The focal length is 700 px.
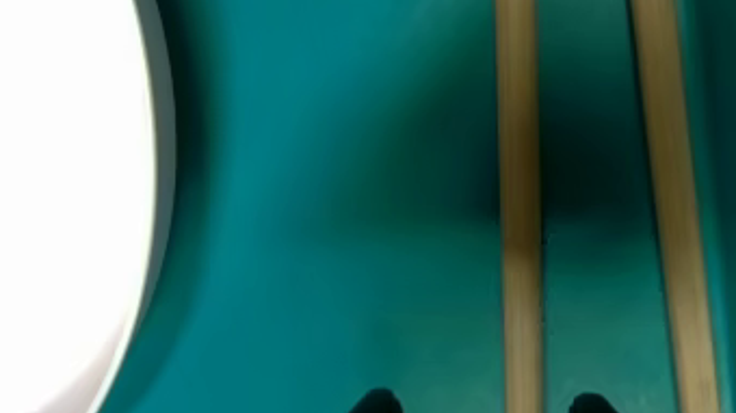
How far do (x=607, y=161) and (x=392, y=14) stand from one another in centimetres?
4.7

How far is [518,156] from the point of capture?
0.123 m

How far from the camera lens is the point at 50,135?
5.79 inches

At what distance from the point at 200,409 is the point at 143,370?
1.4cm

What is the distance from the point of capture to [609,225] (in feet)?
0.400

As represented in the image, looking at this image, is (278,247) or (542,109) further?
(278,247)

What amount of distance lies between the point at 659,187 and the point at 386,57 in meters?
0.055

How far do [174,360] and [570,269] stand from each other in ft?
0.277

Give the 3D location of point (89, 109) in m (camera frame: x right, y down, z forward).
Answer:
(-0.052, -0.019, 0.143)

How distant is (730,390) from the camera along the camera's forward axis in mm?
121

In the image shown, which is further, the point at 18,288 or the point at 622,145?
the point at 18,288

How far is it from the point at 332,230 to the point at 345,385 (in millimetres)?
32

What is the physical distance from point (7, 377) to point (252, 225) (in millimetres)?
62

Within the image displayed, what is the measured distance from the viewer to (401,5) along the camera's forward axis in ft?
0.418

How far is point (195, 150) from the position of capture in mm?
145

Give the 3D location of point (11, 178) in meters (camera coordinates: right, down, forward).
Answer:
(-0.070, -0.006, 0.152)

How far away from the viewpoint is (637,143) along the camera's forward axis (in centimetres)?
11.7

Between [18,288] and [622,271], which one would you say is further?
[18,288]

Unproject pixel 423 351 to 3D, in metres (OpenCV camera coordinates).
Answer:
(0.011, 0.028, 0.139)

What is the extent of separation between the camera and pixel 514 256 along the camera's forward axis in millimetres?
127

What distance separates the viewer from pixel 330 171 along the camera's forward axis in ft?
0.450
